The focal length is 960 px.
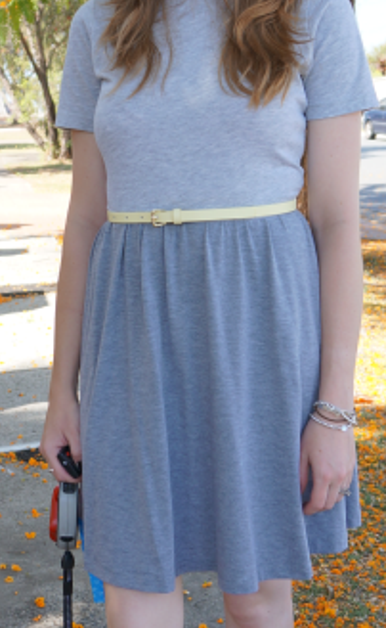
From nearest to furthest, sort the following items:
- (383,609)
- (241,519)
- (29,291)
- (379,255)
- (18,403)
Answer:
(241,519)
(383,609)
(18,403)
(29,291)
(379,255)

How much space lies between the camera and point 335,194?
1.83 metres

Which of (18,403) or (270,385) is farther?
(18,403)

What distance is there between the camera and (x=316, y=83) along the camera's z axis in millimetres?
1800

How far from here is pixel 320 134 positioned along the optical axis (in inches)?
71.8

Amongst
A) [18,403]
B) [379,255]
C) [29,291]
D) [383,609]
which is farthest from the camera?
[379,255]

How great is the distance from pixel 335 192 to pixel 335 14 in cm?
32

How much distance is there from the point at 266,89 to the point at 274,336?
44 cm

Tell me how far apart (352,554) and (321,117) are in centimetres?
231

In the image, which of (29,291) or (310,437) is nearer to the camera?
(310,437)

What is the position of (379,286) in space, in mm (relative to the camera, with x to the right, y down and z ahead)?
(1708, -251, 9033)

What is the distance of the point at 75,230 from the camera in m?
2.02

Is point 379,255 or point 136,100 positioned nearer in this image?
point 136,100

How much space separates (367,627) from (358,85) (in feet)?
6.45

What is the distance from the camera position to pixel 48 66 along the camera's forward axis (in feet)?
89.5

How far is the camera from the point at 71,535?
1.93 metres

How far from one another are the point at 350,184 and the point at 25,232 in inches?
417

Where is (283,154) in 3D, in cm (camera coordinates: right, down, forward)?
(17, -29, 180)

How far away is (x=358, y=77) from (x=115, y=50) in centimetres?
46

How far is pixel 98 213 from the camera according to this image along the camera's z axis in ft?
6.63

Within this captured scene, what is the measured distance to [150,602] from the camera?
1830 mm

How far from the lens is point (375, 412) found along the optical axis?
212 inches

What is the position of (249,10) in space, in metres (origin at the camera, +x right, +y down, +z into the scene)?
(0.10, -0.54, 1.75)
